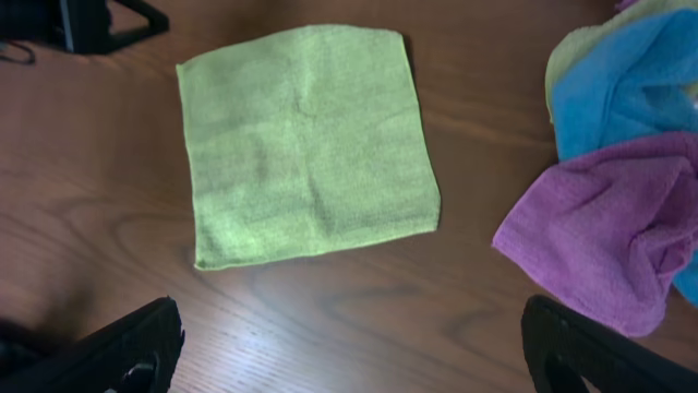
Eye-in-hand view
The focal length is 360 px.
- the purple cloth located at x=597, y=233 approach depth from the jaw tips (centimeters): 20.7
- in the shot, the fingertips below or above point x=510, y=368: above
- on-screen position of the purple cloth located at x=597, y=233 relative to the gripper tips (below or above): above
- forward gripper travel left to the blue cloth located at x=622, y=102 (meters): 0.276
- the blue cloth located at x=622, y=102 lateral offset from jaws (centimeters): 26.6 right
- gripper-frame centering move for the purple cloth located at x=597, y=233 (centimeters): 22.8 right, then 9.3 down
